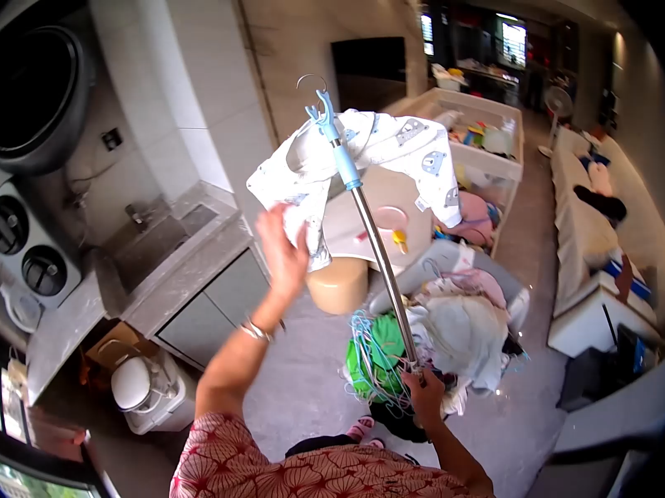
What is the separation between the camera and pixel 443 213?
0.451 meters

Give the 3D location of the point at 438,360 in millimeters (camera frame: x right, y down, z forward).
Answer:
(300, 306, 622)

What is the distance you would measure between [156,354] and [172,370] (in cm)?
11.7

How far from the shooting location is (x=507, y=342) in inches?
25.91

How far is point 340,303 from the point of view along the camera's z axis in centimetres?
144.7

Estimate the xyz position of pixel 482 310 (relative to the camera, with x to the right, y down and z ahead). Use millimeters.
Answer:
(434, 175, 628)

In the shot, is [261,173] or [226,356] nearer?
[226,356]

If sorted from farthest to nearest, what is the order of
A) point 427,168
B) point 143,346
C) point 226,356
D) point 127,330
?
point 143,346 > point 127,330 > point 427,168 > point 226,356

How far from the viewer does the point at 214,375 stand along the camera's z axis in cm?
29.6

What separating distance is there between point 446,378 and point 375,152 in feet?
2.578

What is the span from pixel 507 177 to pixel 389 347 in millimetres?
1681

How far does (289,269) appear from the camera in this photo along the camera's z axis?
0.341m

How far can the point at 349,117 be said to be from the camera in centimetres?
37.9

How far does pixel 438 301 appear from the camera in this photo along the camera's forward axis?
71.4cm

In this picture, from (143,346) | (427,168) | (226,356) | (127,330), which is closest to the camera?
(226,356)

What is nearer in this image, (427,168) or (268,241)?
(268,241)

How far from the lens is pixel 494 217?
4.714 ft

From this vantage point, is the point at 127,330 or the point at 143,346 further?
the point at 143,346

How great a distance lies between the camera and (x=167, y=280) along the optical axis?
86.8cm

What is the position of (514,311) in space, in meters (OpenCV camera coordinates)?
(0.600, 0.203, 0.666)

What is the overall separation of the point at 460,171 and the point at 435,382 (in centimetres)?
178.8

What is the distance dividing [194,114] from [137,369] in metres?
1.067

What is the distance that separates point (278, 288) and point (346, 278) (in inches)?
42.01
